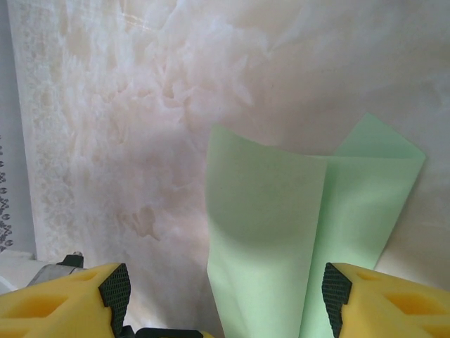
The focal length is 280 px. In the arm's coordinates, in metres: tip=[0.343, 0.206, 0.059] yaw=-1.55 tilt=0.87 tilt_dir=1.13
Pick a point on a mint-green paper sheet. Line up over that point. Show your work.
Mint-green paper sheet: at (275, 262)
Where the gripper would land: (292, 246)
Gap right in the picture ≈ -0.008 m
Gap up in the picture ≈ -0.010 m
Picture right, in the arm's axes = (cos(yaw), sin(yaw)) = (cos(-1.55), sin(-1.55)) = (0.021, -1.000)
Picture up, in the arm's axes = (-sin(yaw), cos(yaw)) = (1.000, 0.021)
Move = gap right × picture right + gap up × picture up = -0.008 × (0.021, -1.000) + (-0.010) × (1.000, 0.021) = (-0.010, 0.008) m
New position = tip + move = (0.343, 0.206) + (-0.010, 0.008) = (0.333, 0.214) m
Distance to move = √((-0.010)² + 0.008²) = 0.013 m
Already lined up (within 0.02 m)? 0.013 < 0.02, so yes
